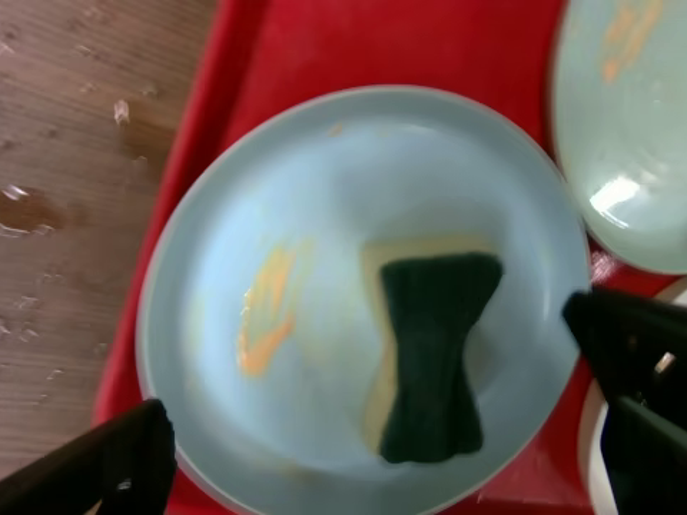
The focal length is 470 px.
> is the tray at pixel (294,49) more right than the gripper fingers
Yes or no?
no
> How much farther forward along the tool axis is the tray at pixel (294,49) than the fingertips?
about 115 millimetres
